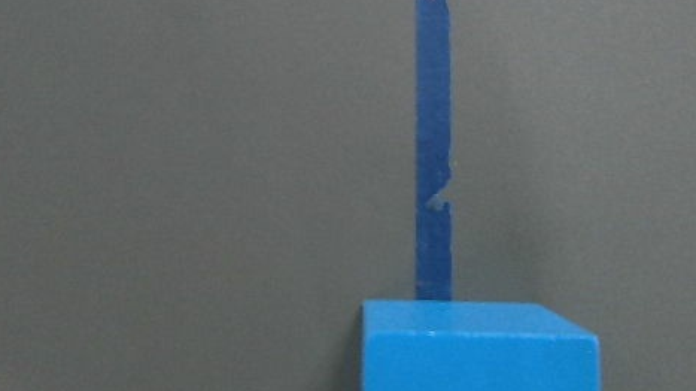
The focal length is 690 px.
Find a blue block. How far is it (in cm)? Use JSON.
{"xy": [473, 385], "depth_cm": 13.8}
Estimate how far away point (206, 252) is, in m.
0.19
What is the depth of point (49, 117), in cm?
19.0
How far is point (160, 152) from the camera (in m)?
0.19
